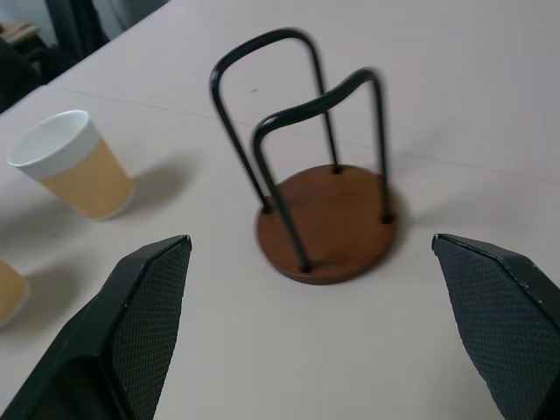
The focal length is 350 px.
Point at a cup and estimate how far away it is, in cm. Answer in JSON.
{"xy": [63, 152], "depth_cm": 28.0}
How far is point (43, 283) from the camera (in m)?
0.301
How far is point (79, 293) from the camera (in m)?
0.281
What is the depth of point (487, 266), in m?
0.077
